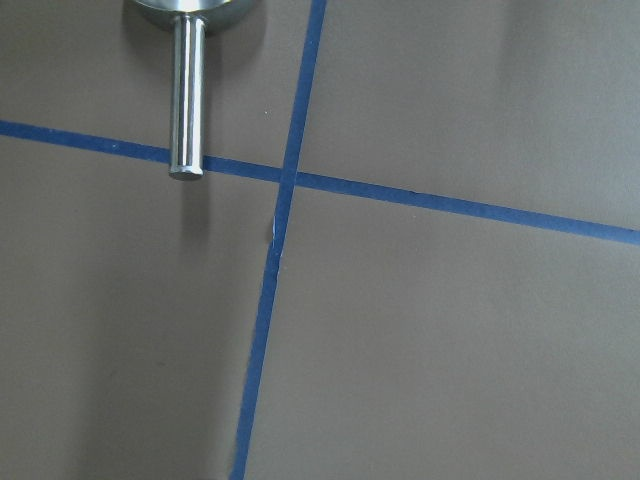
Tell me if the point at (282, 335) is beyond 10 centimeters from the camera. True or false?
True

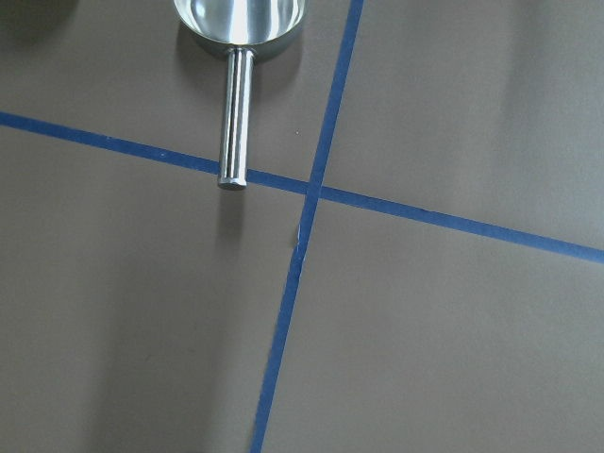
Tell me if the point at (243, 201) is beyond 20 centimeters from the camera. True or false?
True

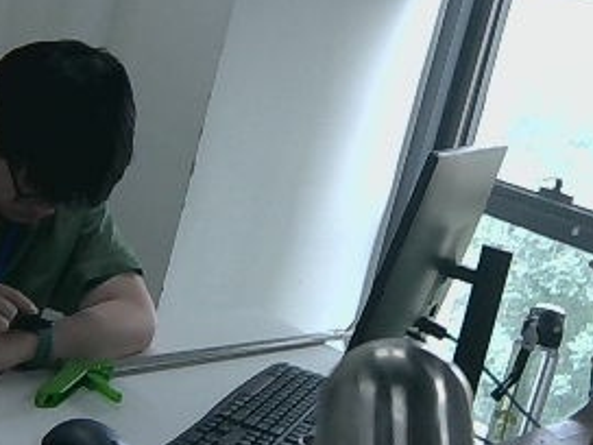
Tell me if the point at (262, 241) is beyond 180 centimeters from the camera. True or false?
True

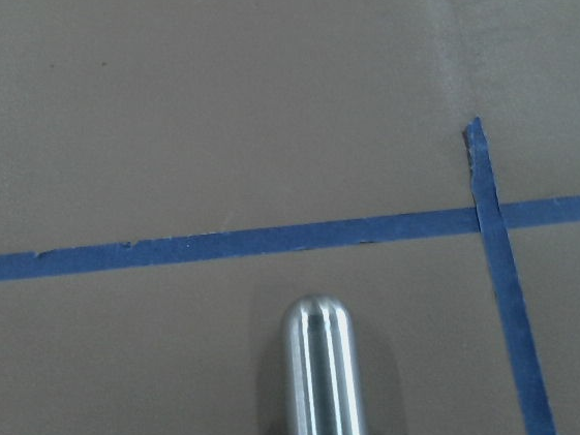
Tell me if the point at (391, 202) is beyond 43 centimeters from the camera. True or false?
False

